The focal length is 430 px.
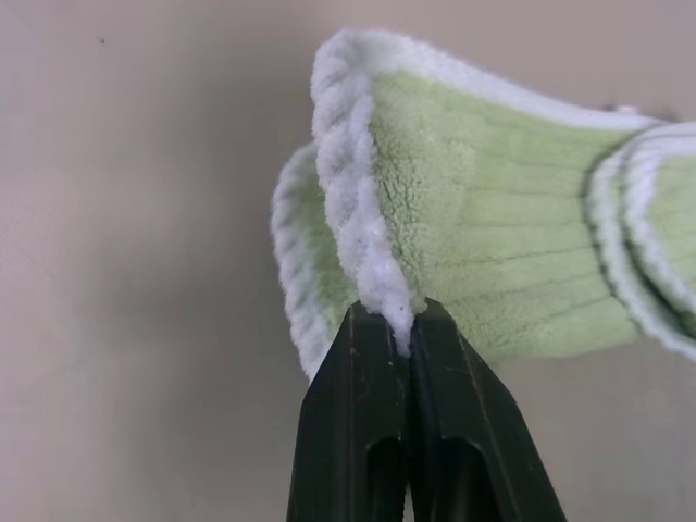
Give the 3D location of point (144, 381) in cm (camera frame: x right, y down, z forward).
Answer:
(-5.8, 3.4, 12.0)

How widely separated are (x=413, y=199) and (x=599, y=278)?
120 mm

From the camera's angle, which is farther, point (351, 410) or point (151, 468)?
point (151, 468)

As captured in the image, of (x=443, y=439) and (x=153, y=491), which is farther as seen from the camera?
(x=153, y=491)

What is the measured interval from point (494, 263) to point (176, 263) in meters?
0.102

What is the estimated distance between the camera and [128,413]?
0.387 ft

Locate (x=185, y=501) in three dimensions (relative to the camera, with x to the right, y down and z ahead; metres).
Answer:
(-0.046, 0.068, 0.120)

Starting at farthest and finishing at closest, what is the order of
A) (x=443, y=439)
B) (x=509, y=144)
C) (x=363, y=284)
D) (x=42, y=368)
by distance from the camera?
1. (x=509, y=144)
2. (x=42, y=368)
3. (x=363, y=284)
4. (x=443, y=439)

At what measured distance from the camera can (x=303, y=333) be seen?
0.377ft

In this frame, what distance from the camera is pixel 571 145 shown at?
0.182 metres

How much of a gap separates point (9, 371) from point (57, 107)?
75 millimetres

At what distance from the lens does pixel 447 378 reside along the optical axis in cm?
6.6

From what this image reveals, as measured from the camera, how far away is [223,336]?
0.127 m

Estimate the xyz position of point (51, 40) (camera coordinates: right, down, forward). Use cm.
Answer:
(-8.7, -6.5, 12.4)

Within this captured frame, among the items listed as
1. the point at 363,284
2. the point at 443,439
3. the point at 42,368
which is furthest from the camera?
the point at 42,368

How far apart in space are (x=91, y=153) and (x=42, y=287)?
0.041 meters

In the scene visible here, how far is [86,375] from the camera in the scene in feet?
0.379

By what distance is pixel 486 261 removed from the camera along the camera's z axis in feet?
0.460

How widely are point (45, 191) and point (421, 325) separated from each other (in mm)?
111

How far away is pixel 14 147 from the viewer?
0.117 metres

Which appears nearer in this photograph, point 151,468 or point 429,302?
point 429,302

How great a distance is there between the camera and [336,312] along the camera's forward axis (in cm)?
11.1

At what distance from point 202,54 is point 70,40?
0.038 metres
